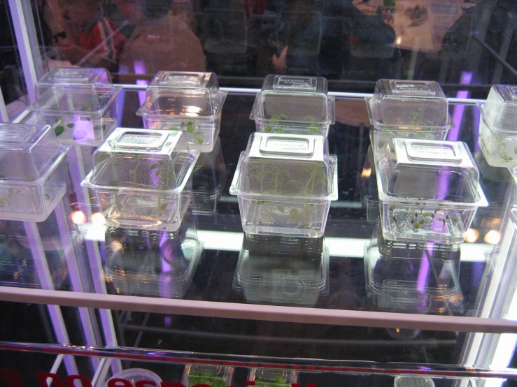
the plant tissue culture container at x=143, y=178 depth (mm): 831
measured depth of the plastic container rim at x=284, y=197 (mm): 806
how much farther the point at x=225, y=10 is than the plastic container lid at x=286, y=168 (mm): 230
range the plastic container rim at x=284, y=197 to the plastic container lid at x=286, y=168 (mm): 33
closer one (the point at x=288, y=191, the point at x=66, y=34): point at x=288, y=191
the point at x=464, y=209 camera range (mm): 806
